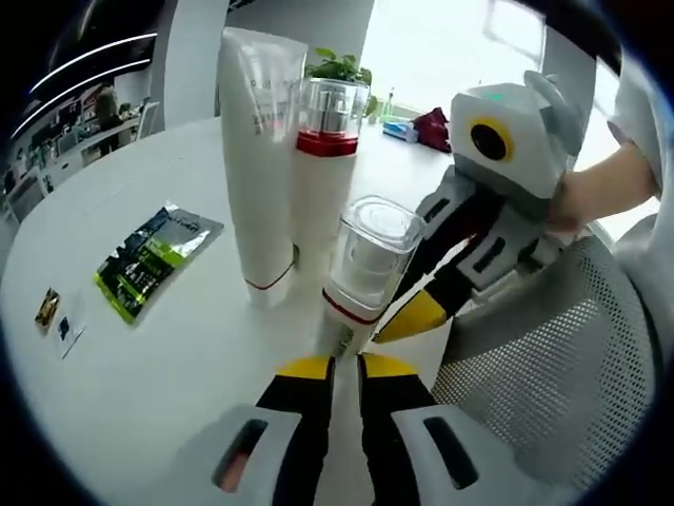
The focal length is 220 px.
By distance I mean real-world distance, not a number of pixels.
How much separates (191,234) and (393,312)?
0.24 metres

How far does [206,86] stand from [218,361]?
307.0 centimetres

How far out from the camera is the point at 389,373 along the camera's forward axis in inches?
2.99

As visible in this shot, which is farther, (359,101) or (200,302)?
(200,302)

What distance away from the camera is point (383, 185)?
16.36 inches

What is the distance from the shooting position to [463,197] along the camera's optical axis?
0.435ft

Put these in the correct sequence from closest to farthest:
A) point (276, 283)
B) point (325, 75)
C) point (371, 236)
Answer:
point (371, 236) < point (276, 283) < point (325, 75)

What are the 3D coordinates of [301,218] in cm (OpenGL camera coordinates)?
(-2.7, 2.3, -15.1)

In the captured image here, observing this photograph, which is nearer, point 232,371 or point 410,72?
point 232,371

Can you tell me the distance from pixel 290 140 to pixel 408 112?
233.4 cm

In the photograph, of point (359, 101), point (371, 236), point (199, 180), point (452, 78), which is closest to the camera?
point (371, 236)

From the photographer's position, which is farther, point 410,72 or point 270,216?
point 410,72

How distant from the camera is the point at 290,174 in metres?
0.12

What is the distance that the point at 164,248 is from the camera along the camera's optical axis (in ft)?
0.63

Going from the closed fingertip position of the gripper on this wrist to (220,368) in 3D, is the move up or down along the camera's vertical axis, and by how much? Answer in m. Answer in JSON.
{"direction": "down", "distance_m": 0.034}

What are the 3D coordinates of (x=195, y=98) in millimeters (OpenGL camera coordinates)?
(-1736, 1832, -1733)

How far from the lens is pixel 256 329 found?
16.0cm

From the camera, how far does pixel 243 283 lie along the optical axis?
0.19 metres

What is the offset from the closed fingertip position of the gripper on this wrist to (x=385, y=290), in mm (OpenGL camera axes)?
(23, 34, 27)

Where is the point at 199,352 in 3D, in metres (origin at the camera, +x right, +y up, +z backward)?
(-0.108, -0.076, -0.132)

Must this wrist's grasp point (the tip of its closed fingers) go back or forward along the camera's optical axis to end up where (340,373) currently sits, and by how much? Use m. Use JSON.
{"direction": "forward", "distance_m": 0.021}

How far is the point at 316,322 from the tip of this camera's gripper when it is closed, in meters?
0.06

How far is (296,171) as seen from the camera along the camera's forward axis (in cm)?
12.6

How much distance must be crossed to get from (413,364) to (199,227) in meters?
0.27

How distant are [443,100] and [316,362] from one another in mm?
2410

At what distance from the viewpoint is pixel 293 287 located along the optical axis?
0.650 ft
